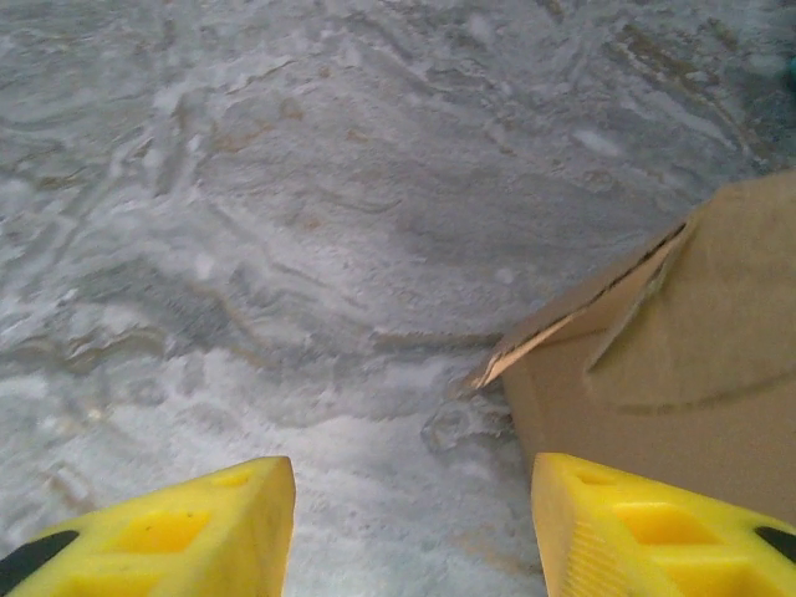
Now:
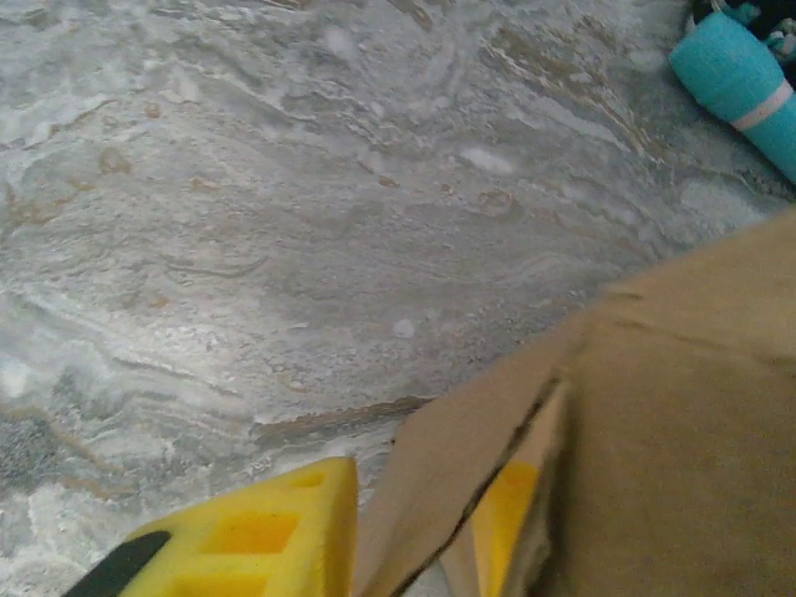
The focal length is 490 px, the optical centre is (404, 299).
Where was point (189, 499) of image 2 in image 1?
[317, 380]
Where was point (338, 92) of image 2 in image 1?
[474, 70]
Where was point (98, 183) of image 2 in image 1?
[277, 125]
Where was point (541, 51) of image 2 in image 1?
[662, 49]
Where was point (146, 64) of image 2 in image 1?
[323, 33]
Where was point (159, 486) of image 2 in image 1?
[297, 367]
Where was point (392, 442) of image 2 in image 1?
[481, 364]
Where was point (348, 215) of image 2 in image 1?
[470, 175]
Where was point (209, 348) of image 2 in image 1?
[346, 267]
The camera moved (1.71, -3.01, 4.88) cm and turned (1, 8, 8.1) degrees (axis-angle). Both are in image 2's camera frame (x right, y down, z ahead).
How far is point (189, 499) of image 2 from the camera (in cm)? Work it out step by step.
Same point in image 1: (317, 380)
Lens distortion: small
Without the rotation = (317, 380) rotated by (-1, -8, -8.1) degrees = (258, 409)
Shift in y = 409 − 499 = -90 px
Pixels from centre = 409 − 299 = 110 px
Depth = (focal length × move down − pixels from centre × move ahead) ÷ shift = (490 × (-3.01) − 110 × 4.88) ÷ (-90) = (-1474.9 − 536.8) ÷ (-90) = -2011.7 ÷ (-90) = 22.4 cm
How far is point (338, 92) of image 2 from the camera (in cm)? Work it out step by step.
Same point in image 1: (474, 70)
Lens distortion: small
Without the rotation = (474, 70) rotated by (-1, -8, -8.1) degrees = (373, 79)
Shift in x = 373 − 338 = 35 px
Pixels from centre = 373 − 404 = -31 px
Depth = (focal length × move right − pixels from centre × move ahead) ÷ shift = (490 × 1.71 − (-31) × 4.88) ÷ 35 = (837.9 − (-151.28)) ÷ 35 = 989.18 ÷ 35 = 28.3 cm
